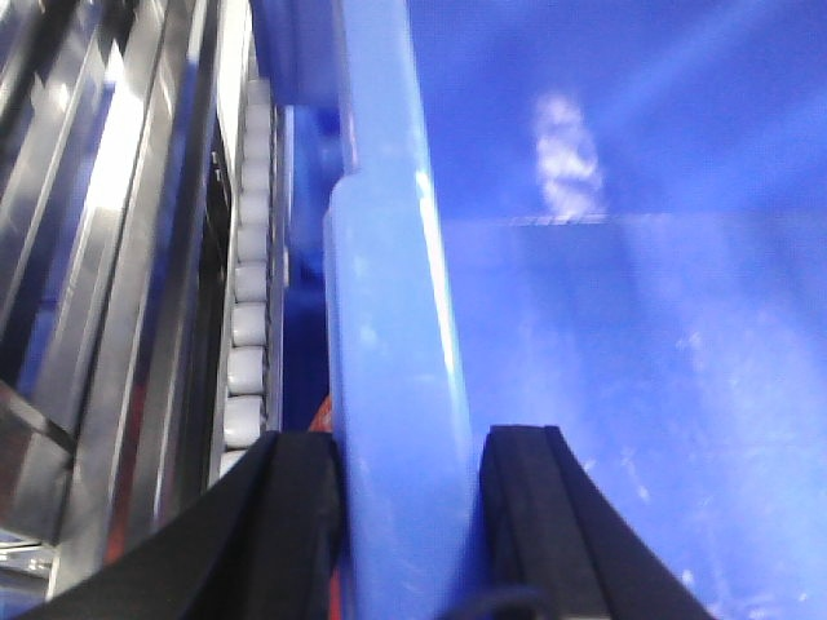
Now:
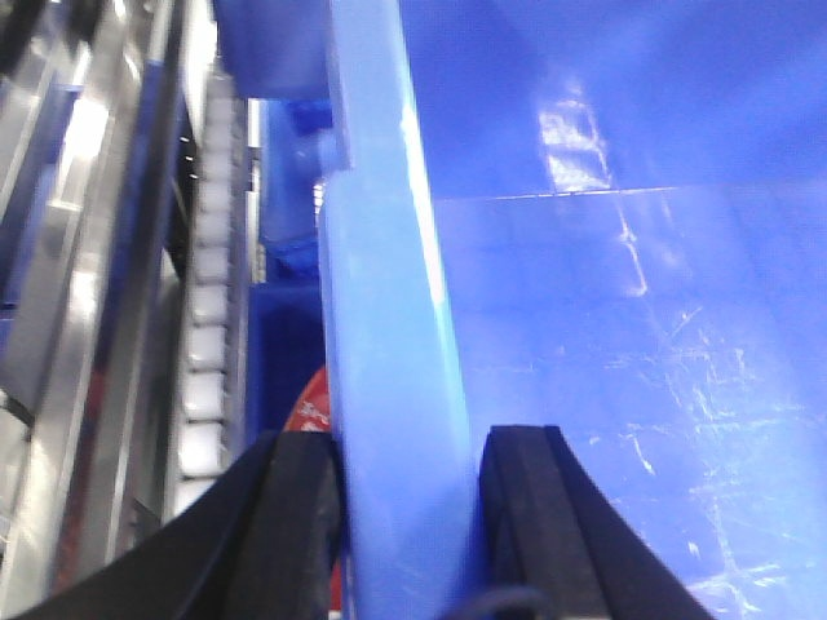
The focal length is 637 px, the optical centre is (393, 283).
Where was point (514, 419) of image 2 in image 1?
hidden
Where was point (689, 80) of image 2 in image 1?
[752, 100]
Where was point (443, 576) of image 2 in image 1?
moved
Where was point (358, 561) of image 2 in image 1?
moved
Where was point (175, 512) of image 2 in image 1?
hidden
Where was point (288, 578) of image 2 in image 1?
on the gripper
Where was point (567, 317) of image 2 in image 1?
[613, 335]
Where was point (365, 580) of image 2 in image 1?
moved
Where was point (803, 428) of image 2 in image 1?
out of view
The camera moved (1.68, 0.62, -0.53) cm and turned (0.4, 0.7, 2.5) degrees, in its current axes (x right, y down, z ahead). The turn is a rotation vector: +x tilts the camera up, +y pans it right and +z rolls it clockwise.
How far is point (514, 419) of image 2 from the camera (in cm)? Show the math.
Same point in image 1: hidden, so can't triangulate
Estimated depth ≈ 26.8 cm
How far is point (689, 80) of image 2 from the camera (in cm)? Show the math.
Same point in image 1: (752, 100)
Lens distortion: small
Corrected for the turn = (752, 100) rotated by (-0.4, -0.7, -2.5) degrees = (733, 91)
Parallax in x = 733 - 689 = 44 px
Pixels from centre = 733 - 393 = 340 px
Depth = (focal length × move right - pixels from centre × move ahead) / parallax = (637 × 1.68 - 340 × (-0.53)) / 44 = (1070.16 - (-180.2)) / 44 = 1250.36 / 44 = 28.4 cm
